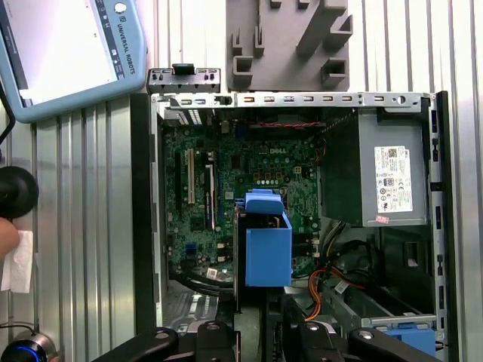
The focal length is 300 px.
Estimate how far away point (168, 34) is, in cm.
49.3
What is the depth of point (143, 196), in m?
0.318
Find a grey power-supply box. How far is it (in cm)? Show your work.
Pixel: (374, 173)
Endpoints: (371, 110), (375, 226)
Size in pixels = √((375 - 371)² + (226 - 110)²) = 116 px
Real size ≈ 13.6 cm
Depth = focal length × real size / size in pixels = 300 × 13.6 / 116 = 35.2 cm
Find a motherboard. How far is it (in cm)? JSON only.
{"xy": [213, 167], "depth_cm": 41.2}
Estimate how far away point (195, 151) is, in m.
0.473
